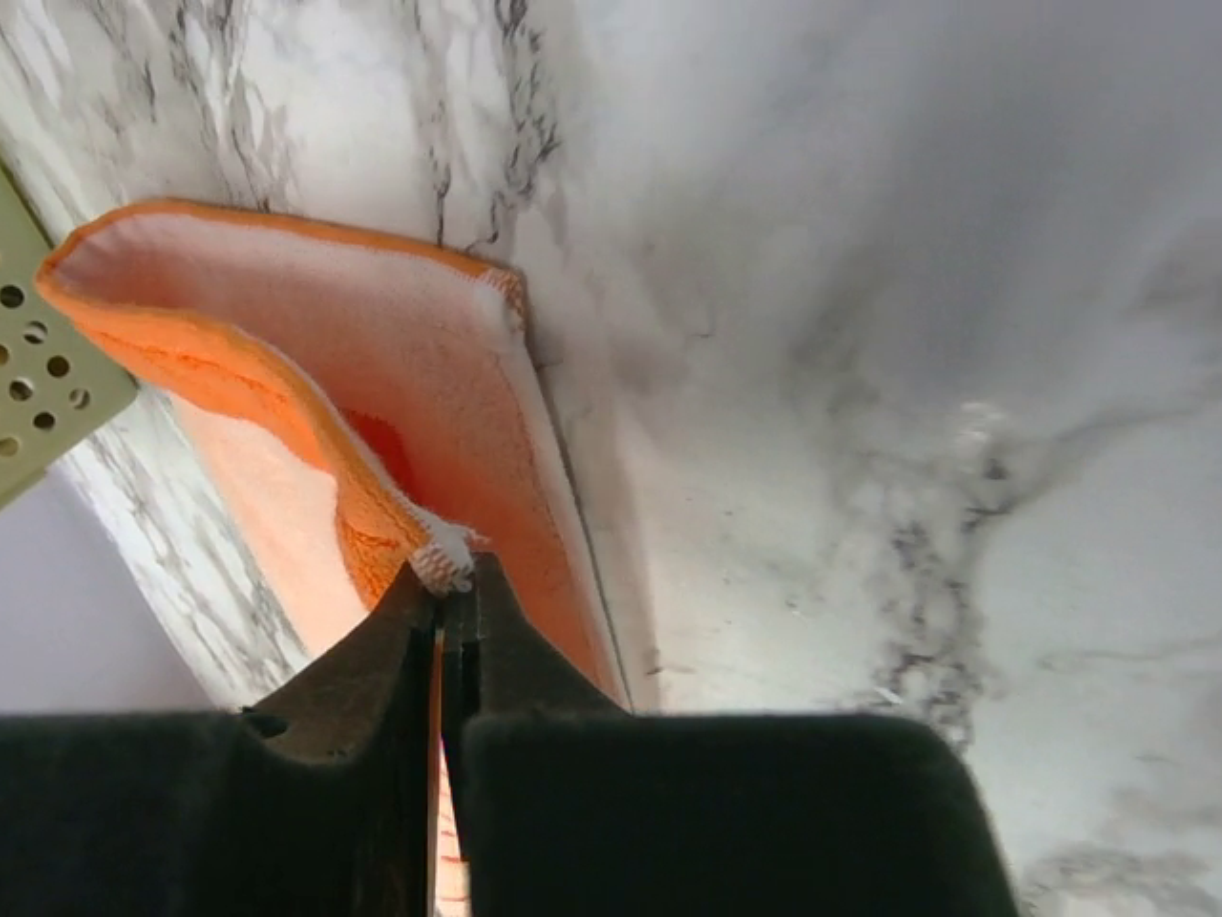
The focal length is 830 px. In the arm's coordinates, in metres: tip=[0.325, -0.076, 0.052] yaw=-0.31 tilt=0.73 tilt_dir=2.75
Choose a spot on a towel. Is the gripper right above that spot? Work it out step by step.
Towel: at (327, 335)
Going straight down, the gripper lands at: (583, 450)
Offset right in the picture ≈ -0.065 m
Offset up in the picture ≈ 0.002 m
Picture right, in the arm's axes = (cos(yaw), sin(yaw)) = (cos(-0.31), sin(-0.31)) = (0.952, -0.305)
Picture up, in the arm's axes = (-sin(yaw), cos(yaw)) = (0.305, 0.952)
Move = offset right × picture right + offset up × picture up = -0.065 × (0.952, -0.305) + 0.002 × (0.305, 0.952) = (-0.061, 0.022) m
New position = tip + move = (0.325, -0.076) + (-0.061, 0.022) = (0.264, -0.054) m
Distance to move = √((-0.061)² + 0.022²) = 0.065 m
Lined up (within 0.02 m)? 0.065 ≥ 0.02, so no
